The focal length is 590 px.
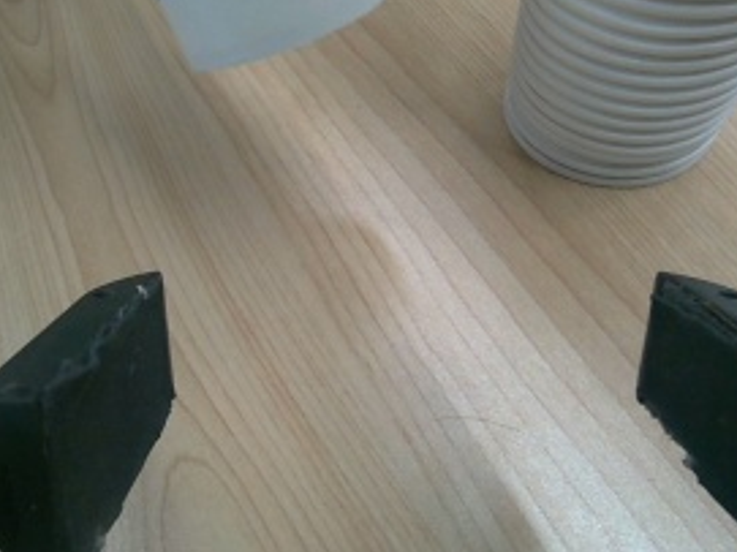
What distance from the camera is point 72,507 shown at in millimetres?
66

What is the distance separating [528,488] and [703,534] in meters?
0.041

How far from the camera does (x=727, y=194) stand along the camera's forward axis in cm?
19.2

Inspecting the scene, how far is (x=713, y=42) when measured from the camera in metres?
0.148

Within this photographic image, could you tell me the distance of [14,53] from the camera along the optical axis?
0.849ft

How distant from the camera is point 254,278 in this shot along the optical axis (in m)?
0.188

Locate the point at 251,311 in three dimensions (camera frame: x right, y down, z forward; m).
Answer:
(-0.036, 0.011, 0.182)

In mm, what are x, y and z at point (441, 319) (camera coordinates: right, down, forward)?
(22, 13, 176)

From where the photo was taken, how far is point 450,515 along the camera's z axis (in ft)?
0.487

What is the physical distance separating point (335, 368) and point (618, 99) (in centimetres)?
11.0

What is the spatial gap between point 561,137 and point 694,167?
0.050 meters

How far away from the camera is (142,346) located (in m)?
0.086

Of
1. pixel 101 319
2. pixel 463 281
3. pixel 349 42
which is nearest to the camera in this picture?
pixel 101 319

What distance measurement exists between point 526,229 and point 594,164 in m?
0.030

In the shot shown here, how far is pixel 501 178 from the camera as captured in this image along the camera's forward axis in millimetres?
202

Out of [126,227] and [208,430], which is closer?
[208,430]

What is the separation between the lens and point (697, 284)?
0.090 meters

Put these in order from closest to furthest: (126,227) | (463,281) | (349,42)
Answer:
1. (463,281)
2. (126,227)
3. (349,42)

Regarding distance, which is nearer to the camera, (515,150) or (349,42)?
(515,150)

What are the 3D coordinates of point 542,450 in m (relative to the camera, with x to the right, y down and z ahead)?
(0.045, 0.045, 0.155)

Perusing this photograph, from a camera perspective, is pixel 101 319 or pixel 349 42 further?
pixel 349 42

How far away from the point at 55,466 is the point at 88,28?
25.9 centimetres

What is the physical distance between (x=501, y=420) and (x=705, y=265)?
0.080m
